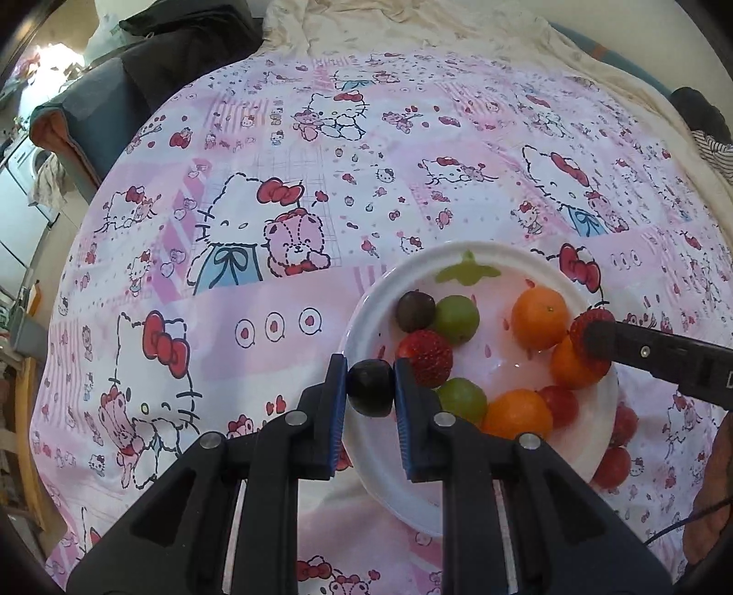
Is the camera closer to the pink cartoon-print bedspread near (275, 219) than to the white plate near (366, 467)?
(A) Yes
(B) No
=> B
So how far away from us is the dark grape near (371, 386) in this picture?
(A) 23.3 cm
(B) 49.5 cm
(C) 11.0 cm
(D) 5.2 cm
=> C
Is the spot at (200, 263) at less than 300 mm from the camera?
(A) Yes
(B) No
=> A
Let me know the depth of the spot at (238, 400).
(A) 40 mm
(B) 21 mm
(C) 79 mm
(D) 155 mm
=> D
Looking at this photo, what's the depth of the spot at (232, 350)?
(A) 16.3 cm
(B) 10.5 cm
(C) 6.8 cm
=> A
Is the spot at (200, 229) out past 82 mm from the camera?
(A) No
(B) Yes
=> B
